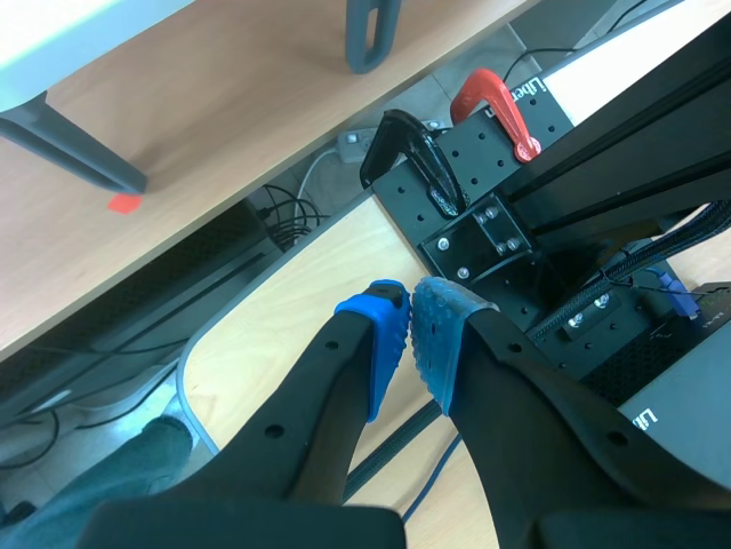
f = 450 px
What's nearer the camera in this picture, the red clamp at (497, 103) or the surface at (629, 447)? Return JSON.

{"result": "surface at (629, 447)"}

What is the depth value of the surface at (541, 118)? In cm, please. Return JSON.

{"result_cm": 40.9}

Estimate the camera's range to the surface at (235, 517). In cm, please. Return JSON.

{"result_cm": 4.6}

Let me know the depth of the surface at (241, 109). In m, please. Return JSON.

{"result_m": 0.403}

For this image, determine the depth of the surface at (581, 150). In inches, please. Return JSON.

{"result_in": 9.3}

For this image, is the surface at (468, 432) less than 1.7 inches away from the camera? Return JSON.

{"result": false}

